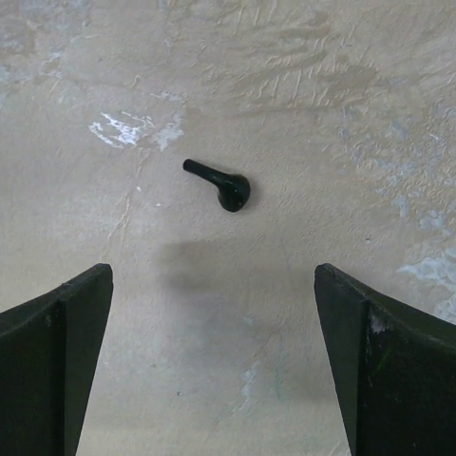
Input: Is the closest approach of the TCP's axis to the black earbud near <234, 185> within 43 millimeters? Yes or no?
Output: Yes.
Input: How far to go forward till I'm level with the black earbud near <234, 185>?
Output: The black earbud near <234, 185> is 3.2 centimeters ahead.
